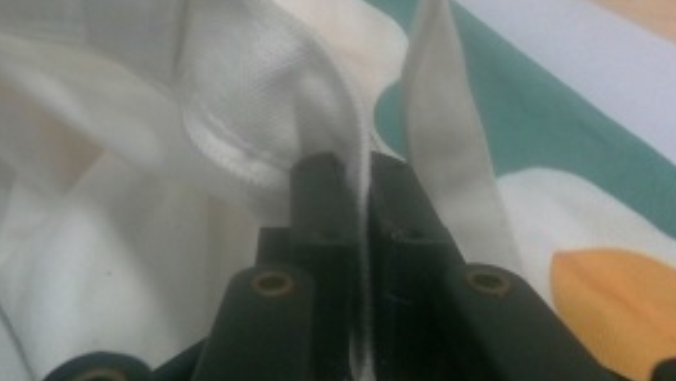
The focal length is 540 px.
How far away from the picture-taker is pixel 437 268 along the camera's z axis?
77 millimetres

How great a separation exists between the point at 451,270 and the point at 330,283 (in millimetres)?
17

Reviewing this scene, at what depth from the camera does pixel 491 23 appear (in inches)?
12.31

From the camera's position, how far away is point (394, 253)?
0.077 meters

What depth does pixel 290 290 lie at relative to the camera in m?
0.069

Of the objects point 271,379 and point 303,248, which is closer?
point 271,379

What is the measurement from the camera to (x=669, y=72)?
0.294 m

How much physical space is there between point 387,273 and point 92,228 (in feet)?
0.332

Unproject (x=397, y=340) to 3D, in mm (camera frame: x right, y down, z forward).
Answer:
(8, 21, 78)

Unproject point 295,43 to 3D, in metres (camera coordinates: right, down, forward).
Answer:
(-0.009, -0.030, 0.108)

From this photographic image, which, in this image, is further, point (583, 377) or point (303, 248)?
point (303, 248)

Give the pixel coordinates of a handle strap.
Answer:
(442, 58)

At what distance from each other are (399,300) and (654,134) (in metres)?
0.242

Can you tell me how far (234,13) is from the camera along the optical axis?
0.111 meters

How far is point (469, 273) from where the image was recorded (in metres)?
0.074

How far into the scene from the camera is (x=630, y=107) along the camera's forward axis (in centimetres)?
27.8

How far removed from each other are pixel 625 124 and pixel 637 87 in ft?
0.098
